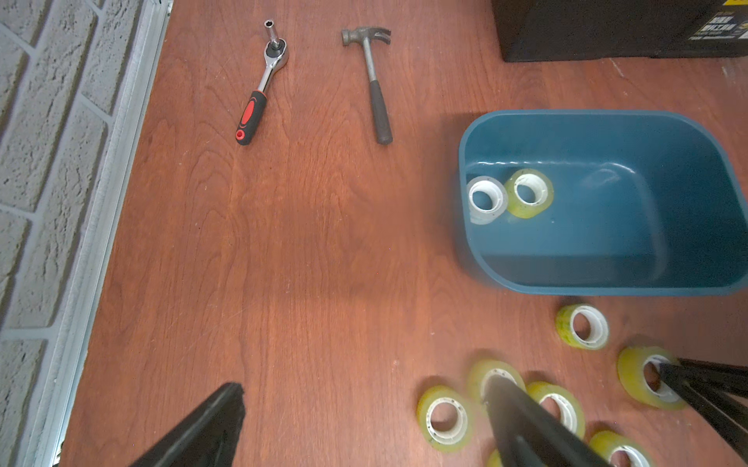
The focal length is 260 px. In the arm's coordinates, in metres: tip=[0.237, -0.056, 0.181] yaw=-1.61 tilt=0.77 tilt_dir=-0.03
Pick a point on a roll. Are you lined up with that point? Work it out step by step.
Roll: at (526, 177)
Going straight down, the gripper lands at: (369, 348)
Gap right in the picture: about 0.171 m
Gap up in the picture: about 0.165 m
Picture right, in the arm's axes = (cos(yaw), sin(yaw)) = (cos(-1.61), sin(-1.61)) = (-0.039, -0.999)
Picture up, in the arm's axes = (-sin(yaw), cos(yaw)) = (0.999, -0.039)
Move = gap right * picture right + gap up * picture up = 0.171 * (-0.039, -0.999) + 0.165 * (0.999, -0.039) = (0.158, -0.177) m
Target = tip + move = (0.237, -0.056) + (0.158, -0.177) = (0.395, -0.233) m
Distance to move = sqrt(0.158^2 + (-0.177)^2) = 0.237 m
Lined up (within 0.02 m)? 0.237 >= 0.02, so no
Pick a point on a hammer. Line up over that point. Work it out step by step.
Hammer: at (362, 34)
Going straight down, the gripper lands at: (369, 348)
Gap right in the picture: about -0.010 m
Gap up in the picture: about 0.372 m
Picture right, in the arm's axes = (cos(yaw), sin(yaw)) = (cos(-1.61), sin(-1.61)) = (-0.039, -0.999)
Picture up, in the arm's axes = (-sin(yaw), cos(yaw)) = (0.999, -0.039)
Move = gap right * picture right + gap up * picture up = -0.010 * (-0.039, -0.999) + 0.372 * (0.999, -0.039) = (0.372, -0.005) m
Target = tip + move = (0.237, -0.056) + (0.372, -0.005) = (0.609, -0.061) m
Distance to move = sqrt(0.372^2 + (-0.005)^2) = 0.372 m
Lined up before moving (within 0.02 m)? 0.372 >= 0.02, so no
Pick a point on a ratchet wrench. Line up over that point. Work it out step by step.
Ratchet wrench: at (276, 54)
Going straight down, the gripper lands at: (369, 348)
Gap right in the picture: about -0.122 m
Gap up in the picture: about 0.341 m
Picture right, in the arm's axes = (cos(yaw), sin(yaw)) = (cos(-1.61), sin(-1.61)) = (-0.039, -0.999)
Picture up, in the arm's axes = (-sin(yaw), cos(yaw)) = (0.999, -0.039)
Move = gap right * picture right + gap up * picture up = -0.122 * (-0.039, -0.999) + 0.341 * (0.999, -0.039) = (0.345, 0.109) m
Target = tip + move = (0.237, -0.056) + (0.345, 0.109) = (0.582, 0.053) m
Distance to move = sqrt(0.345^2 + 0.109^2) = 0.362 m
Lined up before moving (within 0.02 m)? 0.362 >= 0.02, so no
